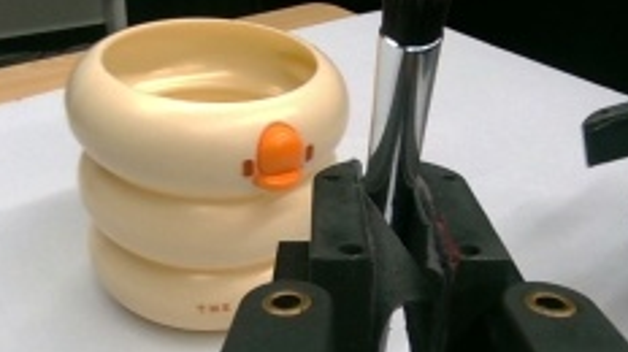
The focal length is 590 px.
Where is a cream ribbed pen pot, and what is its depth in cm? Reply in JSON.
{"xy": [207, 177], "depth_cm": 18.6}
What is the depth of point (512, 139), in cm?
40.5
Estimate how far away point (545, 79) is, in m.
0.508
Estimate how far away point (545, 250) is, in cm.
30.5
